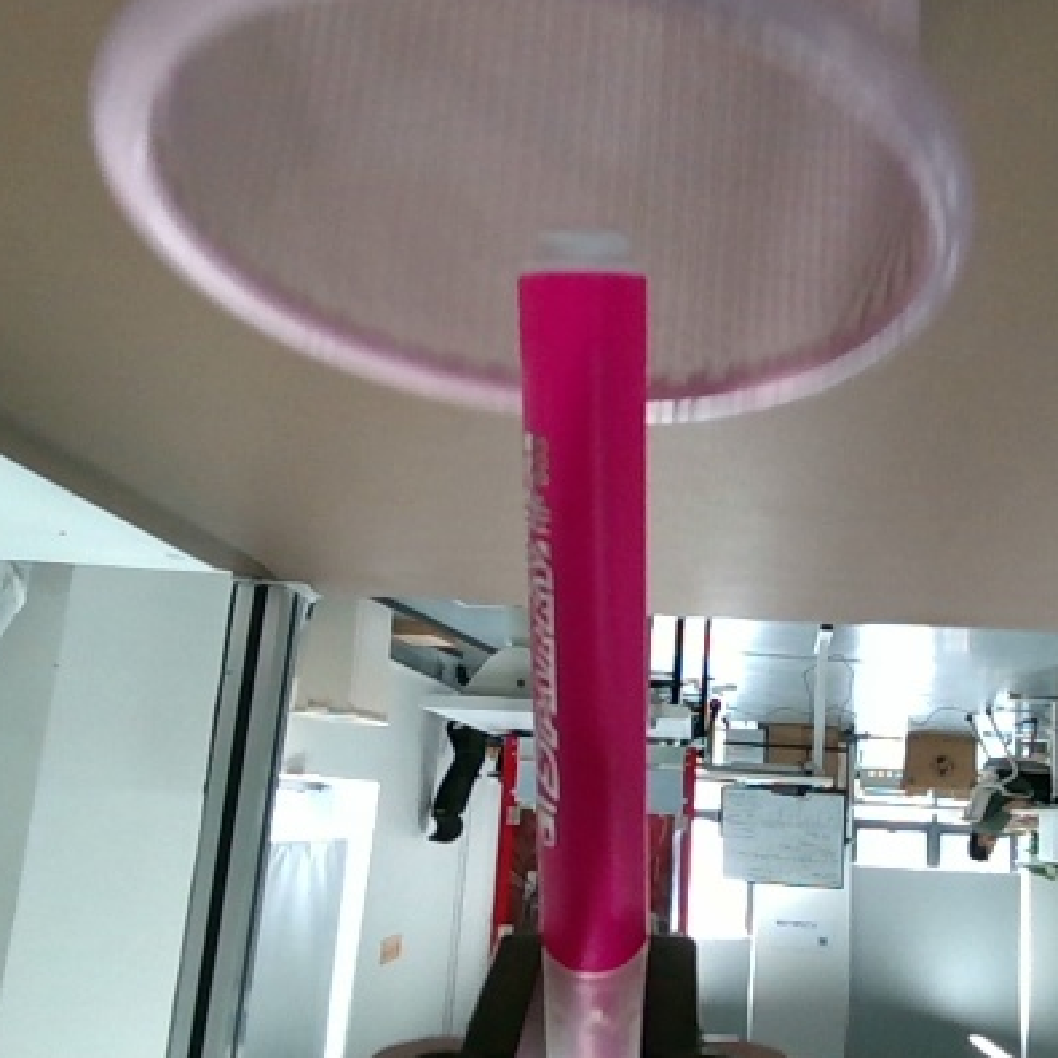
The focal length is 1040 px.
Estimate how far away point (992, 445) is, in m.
0.413
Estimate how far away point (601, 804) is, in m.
0.123
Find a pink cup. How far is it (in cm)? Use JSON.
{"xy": [277, 60], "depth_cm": 12.0}
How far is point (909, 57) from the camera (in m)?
0.203
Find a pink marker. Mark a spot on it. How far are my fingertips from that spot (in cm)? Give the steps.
Where the fingertips would meet: at (594, 996), depth ~ 16.4 cm
Pink marker: at (587, 727), depth ~ 11.9 cm
Forward = object depth - fingertip depth = 11.9 - 16.4 = -4.5 cm
Right of the fingertips ~ 0.2 cm
Down from the fingertips ~ -4.8 cm
Straight-line distance = sqrt(forward**2 + right**2 + down**2) = sqrt((-4.5)**2 + 0.2**2 + (-4.8)**2) = 6.6 cm
